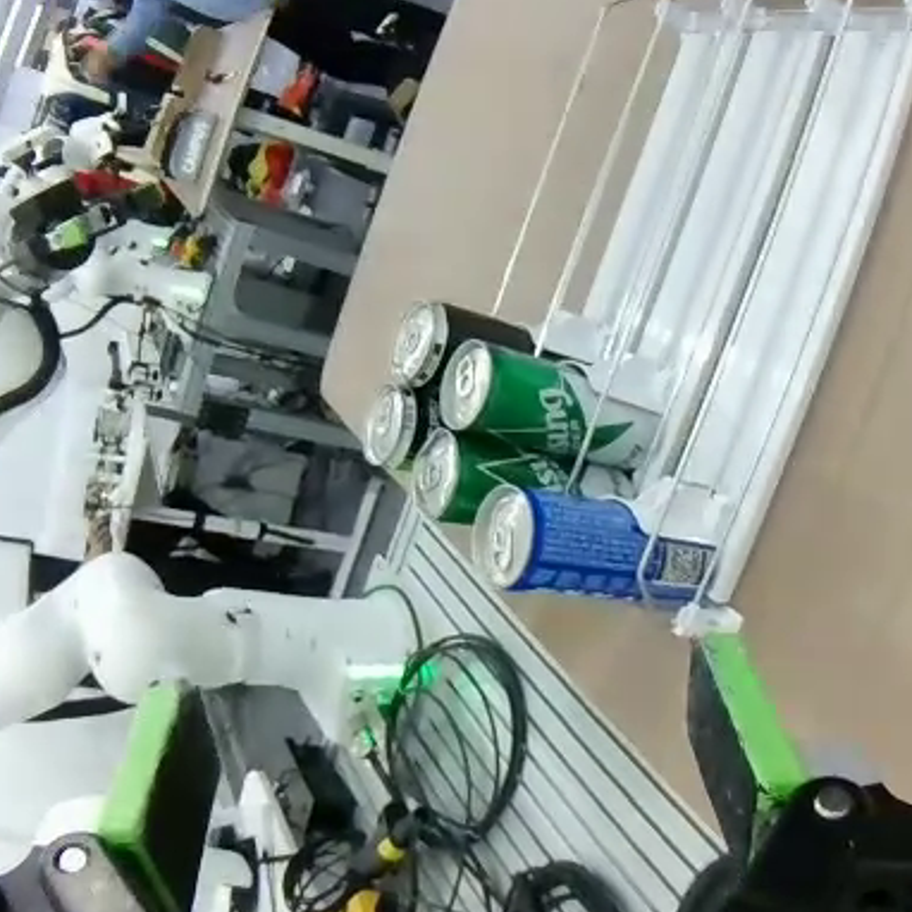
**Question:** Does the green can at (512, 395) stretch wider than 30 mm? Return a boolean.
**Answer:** True

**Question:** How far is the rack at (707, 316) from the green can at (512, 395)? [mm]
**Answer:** 144 mm

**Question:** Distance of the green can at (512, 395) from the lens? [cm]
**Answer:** 46.8 cm

